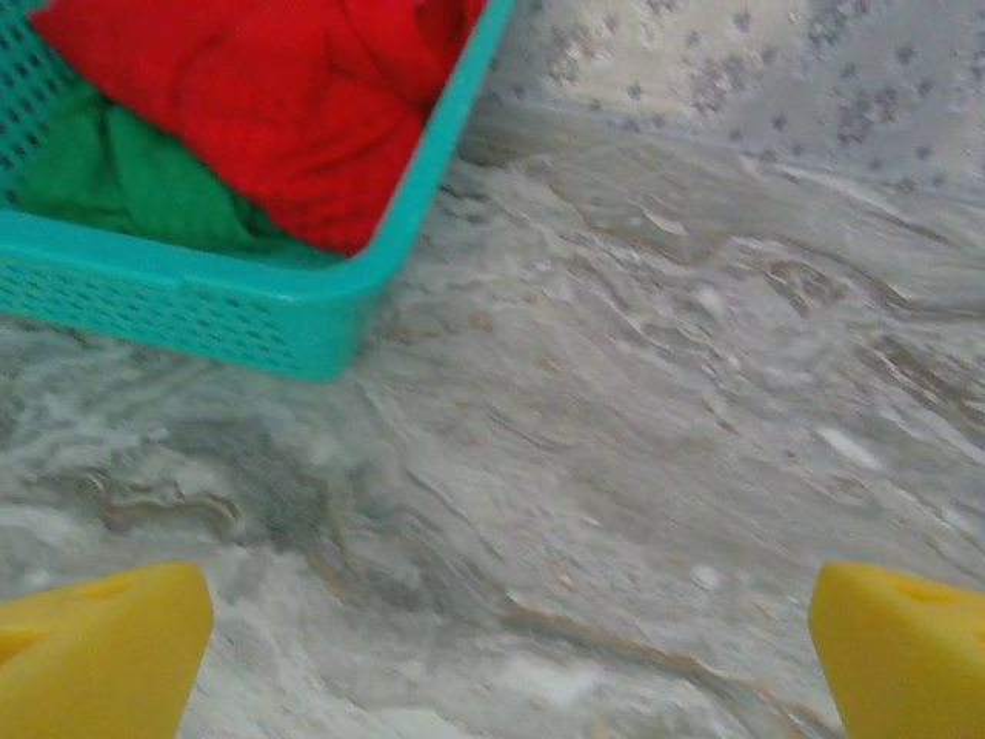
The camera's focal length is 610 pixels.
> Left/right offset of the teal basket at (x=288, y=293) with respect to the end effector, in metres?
0.068 m left
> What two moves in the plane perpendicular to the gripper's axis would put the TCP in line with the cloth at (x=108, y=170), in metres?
0.210 m left, then 0.031 m up
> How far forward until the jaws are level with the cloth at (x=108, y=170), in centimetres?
25.7 cm
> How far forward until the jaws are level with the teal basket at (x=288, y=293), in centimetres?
11.0 cm
